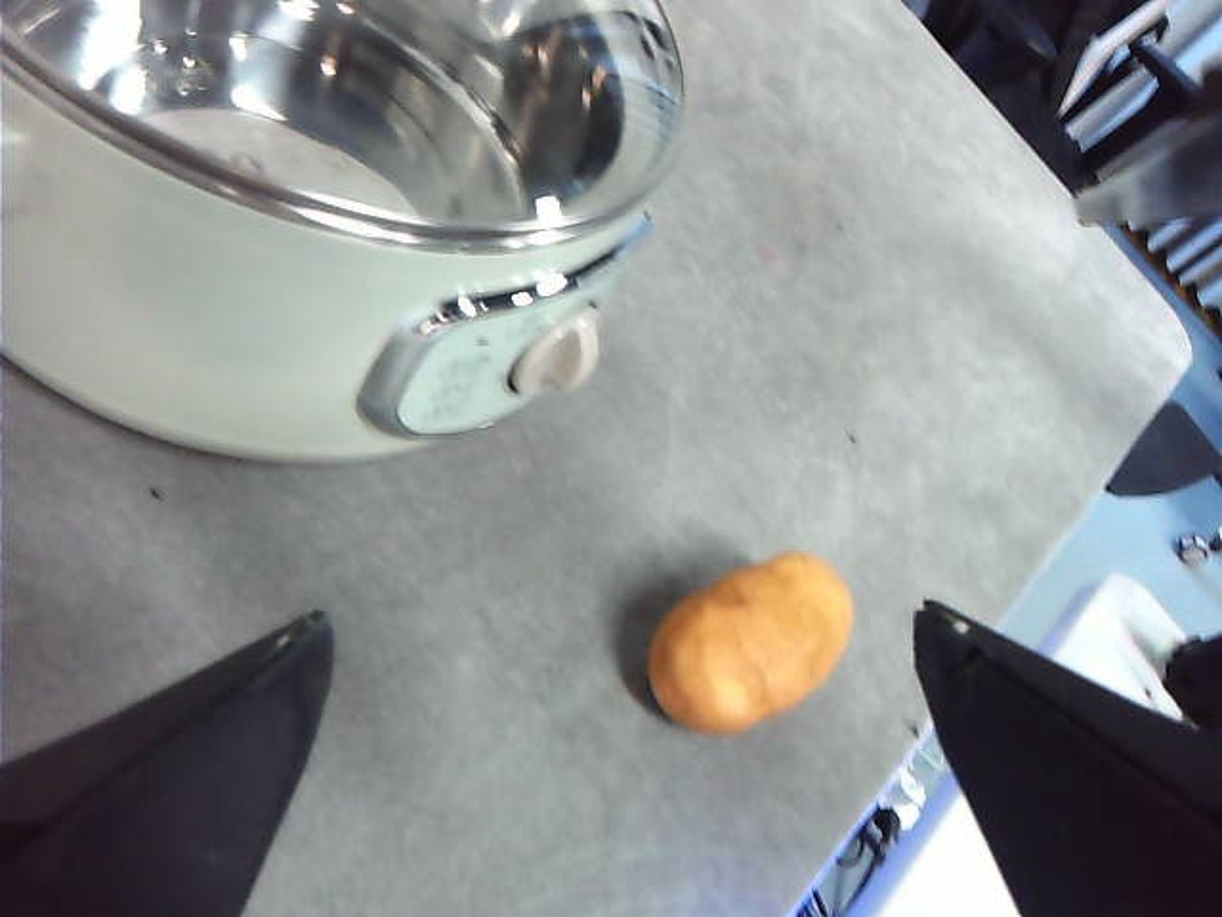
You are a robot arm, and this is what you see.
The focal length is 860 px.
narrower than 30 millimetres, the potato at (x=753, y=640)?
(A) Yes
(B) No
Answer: (B) No
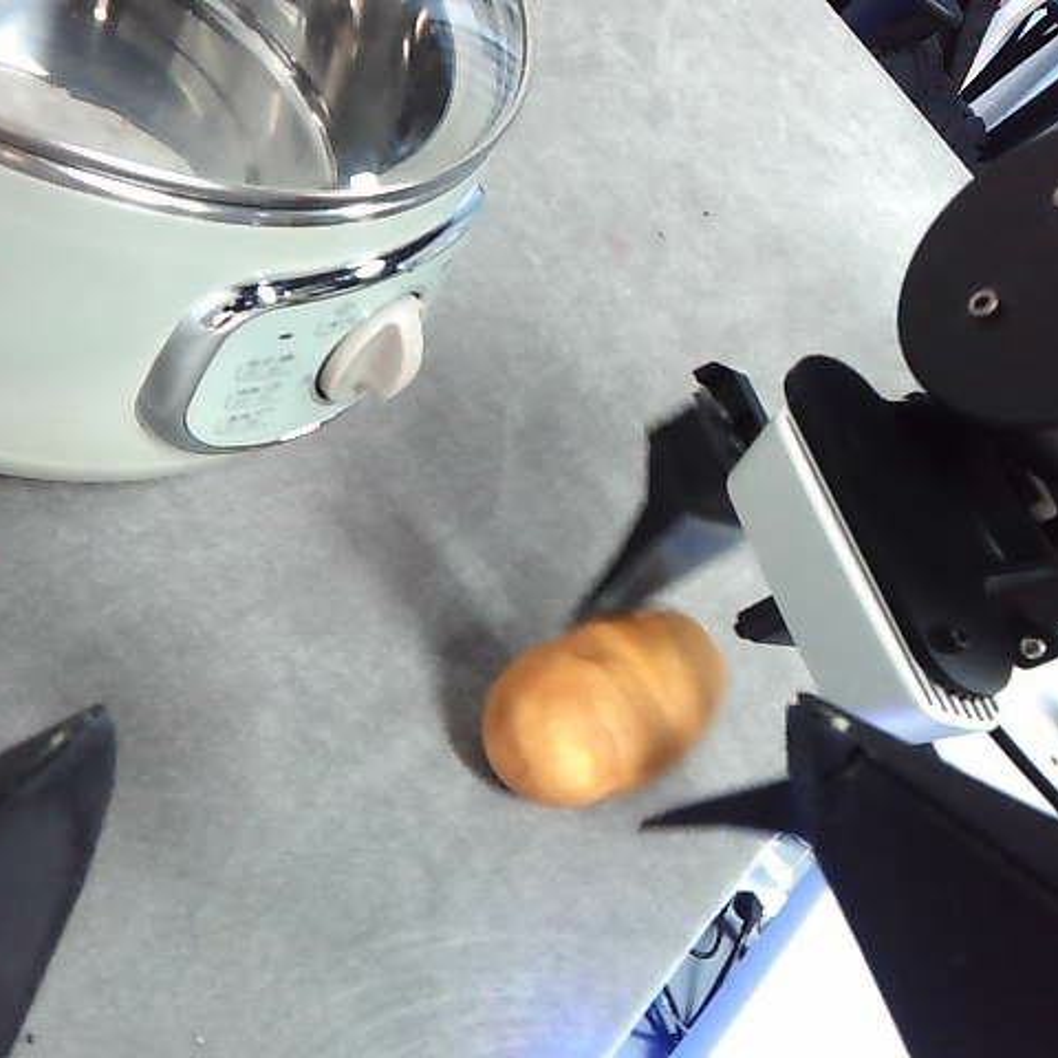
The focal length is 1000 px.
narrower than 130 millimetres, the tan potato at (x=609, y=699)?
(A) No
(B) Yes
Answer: (B) Yes
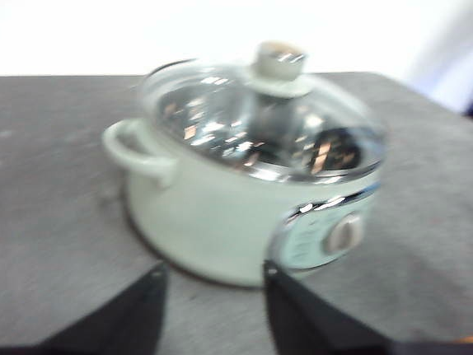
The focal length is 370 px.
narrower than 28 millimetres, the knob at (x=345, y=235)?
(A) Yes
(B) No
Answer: (B) No
